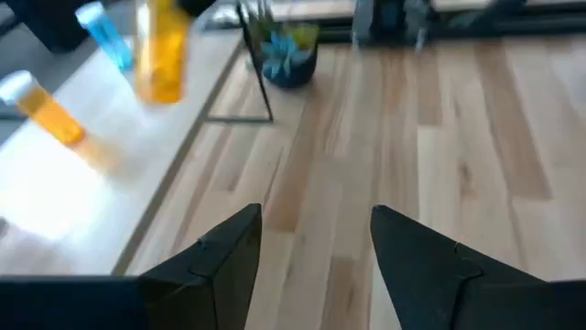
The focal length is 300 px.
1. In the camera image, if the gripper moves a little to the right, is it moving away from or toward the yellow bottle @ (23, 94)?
away from
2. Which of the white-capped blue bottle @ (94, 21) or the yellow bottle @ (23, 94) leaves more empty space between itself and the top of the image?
the yellow bottle
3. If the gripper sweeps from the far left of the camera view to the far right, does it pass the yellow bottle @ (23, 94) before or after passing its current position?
before
